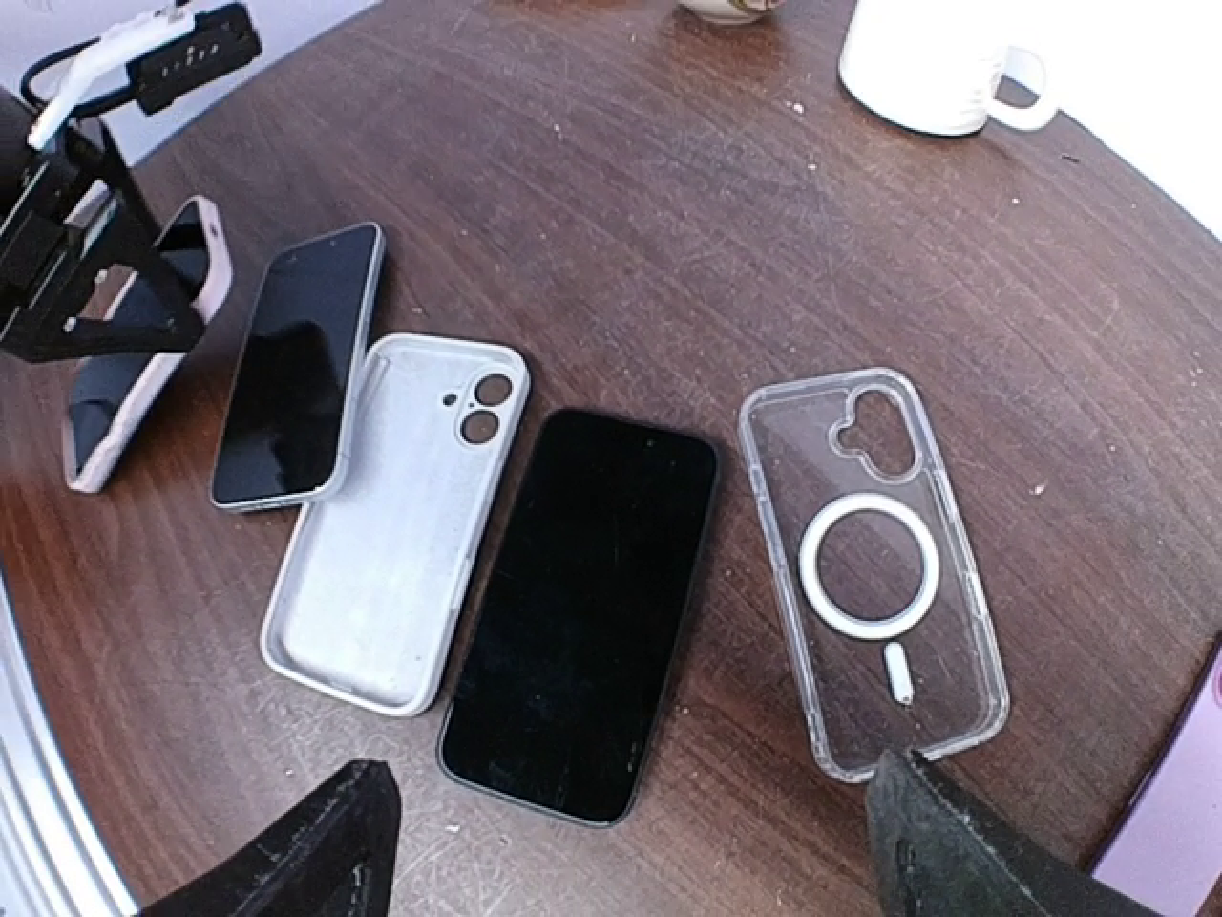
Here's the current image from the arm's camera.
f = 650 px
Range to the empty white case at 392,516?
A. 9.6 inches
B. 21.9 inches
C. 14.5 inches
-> A. 9.6 inches
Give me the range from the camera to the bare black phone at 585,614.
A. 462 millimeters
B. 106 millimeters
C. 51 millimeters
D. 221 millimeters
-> D. 221 millimeters
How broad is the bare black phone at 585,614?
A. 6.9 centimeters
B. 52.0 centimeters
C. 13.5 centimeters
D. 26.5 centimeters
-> A. 6.9 centimeters
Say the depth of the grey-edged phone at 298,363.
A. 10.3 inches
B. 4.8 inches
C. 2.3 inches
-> A. 10.3 inches
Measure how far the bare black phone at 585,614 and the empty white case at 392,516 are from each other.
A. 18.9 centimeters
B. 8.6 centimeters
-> B. 8.6 centimeters
